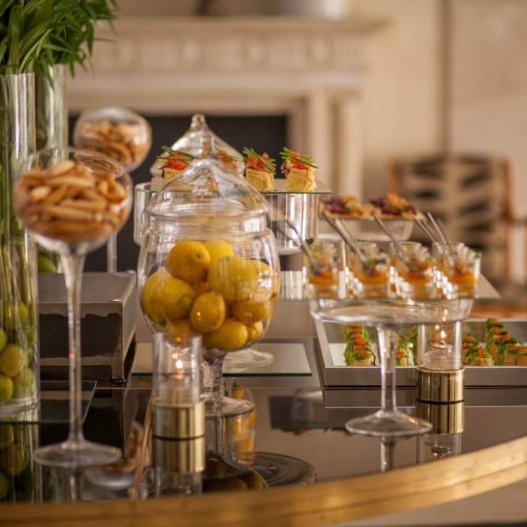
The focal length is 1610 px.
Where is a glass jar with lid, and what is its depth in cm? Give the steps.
Pixel: (209, 267)
Edges: (202, 139), (221, 414)
Span in pixels = √((221 − 202)² + (414 − 139)²) = 276 px
True span ≈ 38.3 cm
Distance = focal length × true span / span in pixels = 1610 × 38.3 / 276 = 223.4 cm
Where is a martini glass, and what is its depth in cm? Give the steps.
Pixel: (73, 284)
Edges: (76, 466), (78, 151)
Span in pixels = √((78 − 76)² + (466 − 151)²) = 315 px
True span ≈ 40.7 cm
Distance = focal length × true span / span in pixels = 1610 × 40.7 / 315 = 208.0 cm
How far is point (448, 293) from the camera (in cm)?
222.3
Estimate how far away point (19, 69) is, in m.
2.266
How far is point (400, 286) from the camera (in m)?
2.218
